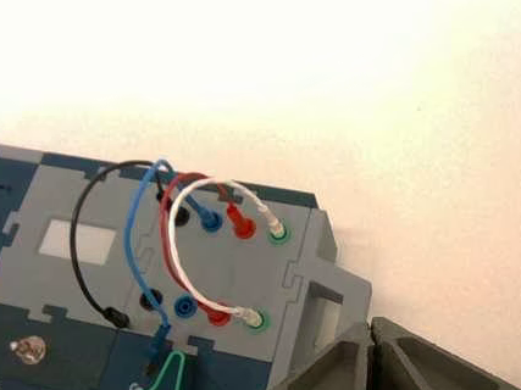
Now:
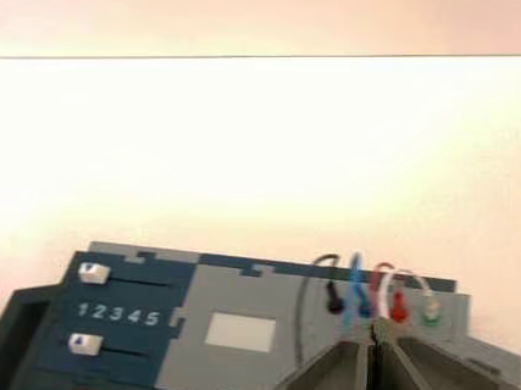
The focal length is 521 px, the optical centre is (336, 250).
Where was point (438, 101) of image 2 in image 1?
out of view
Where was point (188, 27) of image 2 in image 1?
out of view
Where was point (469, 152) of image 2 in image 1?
[476, 50]
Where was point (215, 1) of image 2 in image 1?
out of view
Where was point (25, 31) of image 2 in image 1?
out of view
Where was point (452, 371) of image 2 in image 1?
on the gripper
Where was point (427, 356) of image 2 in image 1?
on the gripper
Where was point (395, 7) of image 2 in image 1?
out of view
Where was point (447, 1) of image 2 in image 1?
out of view
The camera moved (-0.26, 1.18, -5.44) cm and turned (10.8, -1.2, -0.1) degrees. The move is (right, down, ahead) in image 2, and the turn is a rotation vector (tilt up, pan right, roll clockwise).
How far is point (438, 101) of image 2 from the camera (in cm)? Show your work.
Same point in image 1: out of view, so can't triangulate
Depth by eye ≈ 58.0 cm
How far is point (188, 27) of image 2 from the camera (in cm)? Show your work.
Same point in image 1: out of view, so can't triangulate
Depth by eye ≈ 63.1 cm
